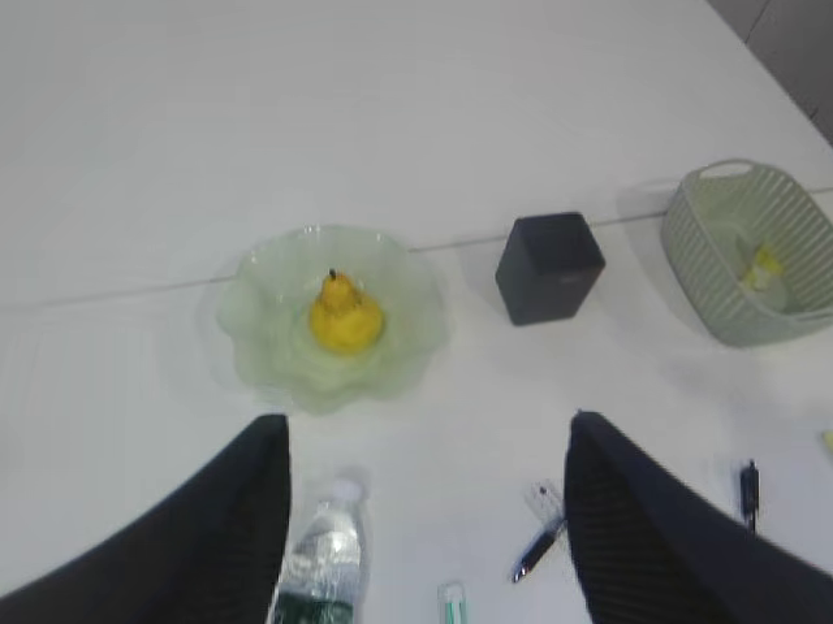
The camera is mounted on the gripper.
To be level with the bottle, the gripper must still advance 10.8 inches.
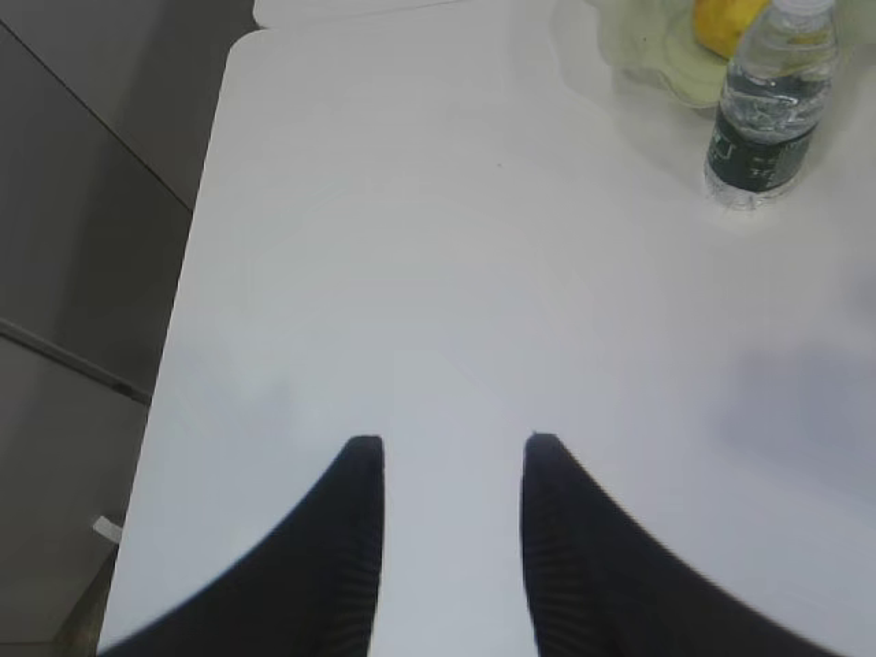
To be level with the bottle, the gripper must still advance 11.8 inches.
